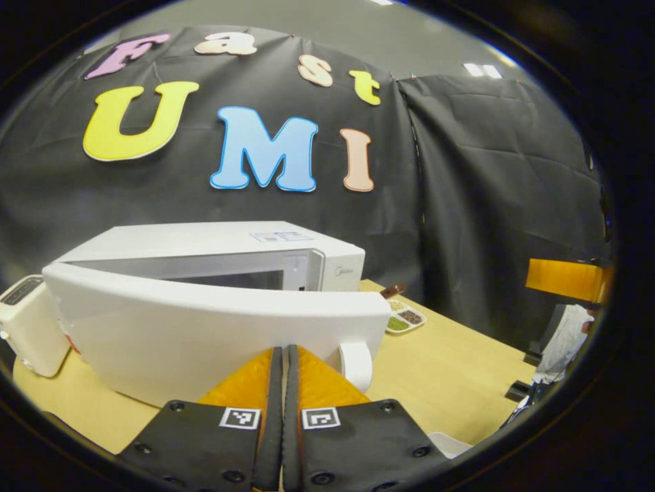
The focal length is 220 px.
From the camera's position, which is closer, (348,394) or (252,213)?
(348,394)

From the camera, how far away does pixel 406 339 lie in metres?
0.497

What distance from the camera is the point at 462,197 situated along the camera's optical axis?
3.125ft

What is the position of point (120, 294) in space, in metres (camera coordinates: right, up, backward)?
(-0.131, -0.036, -0.090)

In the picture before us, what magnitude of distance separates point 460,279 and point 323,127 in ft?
3.284

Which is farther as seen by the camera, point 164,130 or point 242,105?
point 242,105

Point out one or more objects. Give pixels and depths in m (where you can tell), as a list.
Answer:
- white microwave (233, 242): 0.278 m
- door handle (357, 365): 0.121 m
- white toaster (24, 325)

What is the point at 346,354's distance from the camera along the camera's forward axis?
12.8cm

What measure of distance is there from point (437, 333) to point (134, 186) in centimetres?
95.2

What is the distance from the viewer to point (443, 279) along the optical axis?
0.948m

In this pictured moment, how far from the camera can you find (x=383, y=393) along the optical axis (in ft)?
1.007

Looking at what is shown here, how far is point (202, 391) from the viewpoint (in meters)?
0.118

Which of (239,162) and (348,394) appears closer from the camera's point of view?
(348,394)

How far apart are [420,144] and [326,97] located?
1.994 ft

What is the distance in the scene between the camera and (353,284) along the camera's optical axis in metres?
0.334

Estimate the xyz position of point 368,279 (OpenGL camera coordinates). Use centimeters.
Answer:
(17.8, -16.2, -92.1)

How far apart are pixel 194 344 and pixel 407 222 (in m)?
1.092

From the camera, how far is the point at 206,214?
1.769ft
